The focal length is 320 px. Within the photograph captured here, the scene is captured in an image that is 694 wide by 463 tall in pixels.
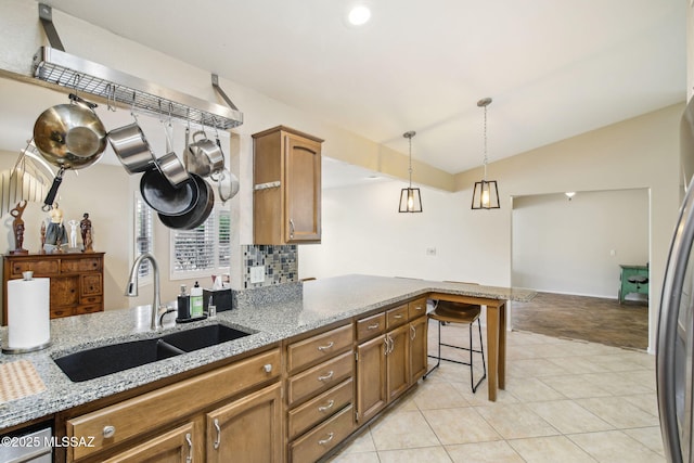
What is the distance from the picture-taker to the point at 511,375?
3162mm

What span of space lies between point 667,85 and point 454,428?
3.86 metres

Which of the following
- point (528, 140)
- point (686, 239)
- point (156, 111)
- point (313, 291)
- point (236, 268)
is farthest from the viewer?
point (528, 140)

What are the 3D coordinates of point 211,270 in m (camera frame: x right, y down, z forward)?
(-2.20, 0.64, 5.15)

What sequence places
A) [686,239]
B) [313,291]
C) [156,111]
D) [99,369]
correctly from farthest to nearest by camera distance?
[313,291] > [156,111] > [99,369] > [686,239]

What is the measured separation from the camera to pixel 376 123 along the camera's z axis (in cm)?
295

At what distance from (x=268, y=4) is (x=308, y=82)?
67cm

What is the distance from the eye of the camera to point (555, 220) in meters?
7.34

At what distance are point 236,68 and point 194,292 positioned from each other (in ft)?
4.46

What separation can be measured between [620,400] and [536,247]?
18.1ft

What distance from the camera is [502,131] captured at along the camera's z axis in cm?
368

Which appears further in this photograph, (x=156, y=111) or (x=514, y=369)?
(x=514, y=369)

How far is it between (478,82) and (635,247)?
21.3ft

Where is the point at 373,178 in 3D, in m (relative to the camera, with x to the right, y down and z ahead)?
(0.43, -0.86, 5.10)

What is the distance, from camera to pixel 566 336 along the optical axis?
441cm

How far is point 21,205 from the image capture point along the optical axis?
3006mm

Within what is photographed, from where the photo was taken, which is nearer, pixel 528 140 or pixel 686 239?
pixel 686 239

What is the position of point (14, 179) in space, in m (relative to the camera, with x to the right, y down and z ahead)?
(-2.36, -0.37, 2.25)

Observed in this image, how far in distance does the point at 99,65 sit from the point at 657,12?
10.6 ft

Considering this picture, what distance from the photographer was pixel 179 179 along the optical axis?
164 cm

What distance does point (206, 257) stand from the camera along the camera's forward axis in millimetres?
5105

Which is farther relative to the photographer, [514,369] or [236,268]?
[514,369]

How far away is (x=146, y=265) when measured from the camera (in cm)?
432
